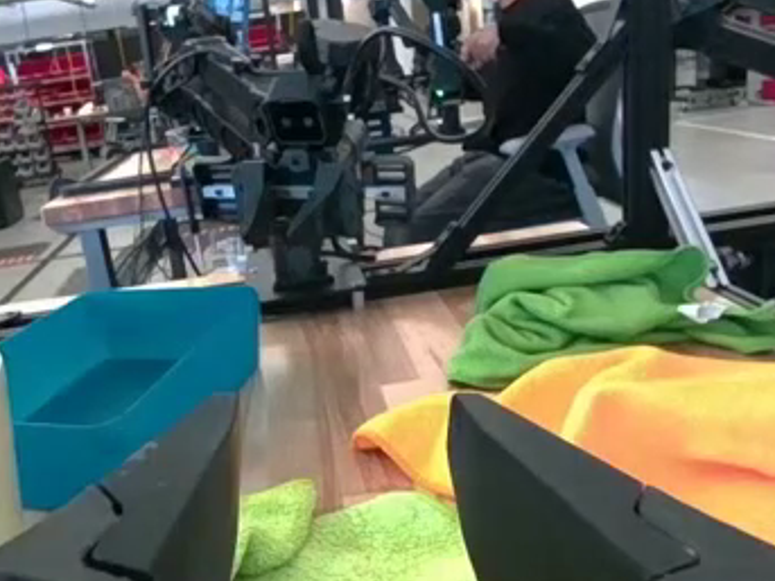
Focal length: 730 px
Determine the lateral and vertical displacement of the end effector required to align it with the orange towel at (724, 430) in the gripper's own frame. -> 9.2 inches to the right, then 6.0 inches down
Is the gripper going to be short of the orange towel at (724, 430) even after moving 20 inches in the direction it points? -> No
